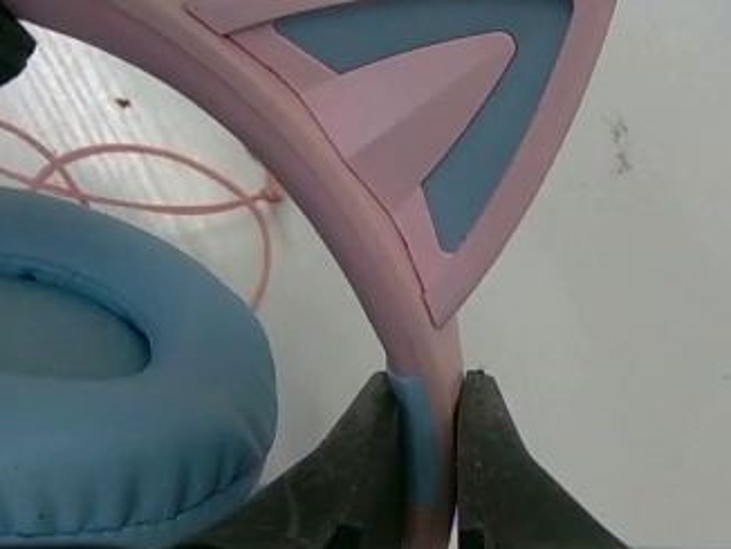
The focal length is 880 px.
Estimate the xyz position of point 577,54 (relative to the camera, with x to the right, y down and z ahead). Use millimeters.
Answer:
(27, -28, 110)

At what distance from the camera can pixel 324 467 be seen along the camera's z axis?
0.327 ft

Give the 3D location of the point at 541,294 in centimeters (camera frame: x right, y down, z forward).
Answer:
(7.8, 0.9, 38.4)

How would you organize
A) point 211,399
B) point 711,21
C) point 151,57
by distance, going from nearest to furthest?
point 151,57 < point 211,399 < point 711,21

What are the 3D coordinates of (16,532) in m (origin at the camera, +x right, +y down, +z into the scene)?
(-0.044, 0.033, 0.116)

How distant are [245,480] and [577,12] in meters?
0.083

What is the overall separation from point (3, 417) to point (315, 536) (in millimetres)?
59

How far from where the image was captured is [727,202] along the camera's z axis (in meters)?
0.406

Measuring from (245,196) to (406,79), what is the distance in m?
0.251

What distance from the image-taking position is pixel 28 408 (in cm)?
12.2

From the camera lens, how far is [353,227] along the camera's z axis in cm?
11.8

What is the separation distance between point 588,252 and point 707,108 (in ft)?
0.311

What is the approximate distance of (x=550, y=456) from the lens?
38.1cm

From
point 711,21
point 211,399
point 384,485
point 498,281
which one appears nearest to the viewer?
point 384,485

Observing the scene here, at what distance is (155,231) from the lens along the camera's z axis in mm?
351

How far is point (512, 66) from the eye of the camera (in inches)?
4.40

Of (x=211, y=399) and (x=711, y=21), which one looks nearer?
(x=211, y=399)

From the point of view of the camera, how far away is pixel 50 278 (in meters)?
0.156

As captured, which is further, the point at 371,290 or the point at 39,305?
the point at 39,305

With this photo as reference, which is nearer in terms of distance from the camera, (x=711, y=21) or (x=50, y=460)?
(x=50, y=460)

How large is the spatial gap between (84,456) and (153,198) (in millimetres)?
242

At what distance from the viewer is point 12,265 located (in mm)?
154

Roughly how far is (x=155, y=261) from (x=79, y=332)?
19 millimetres
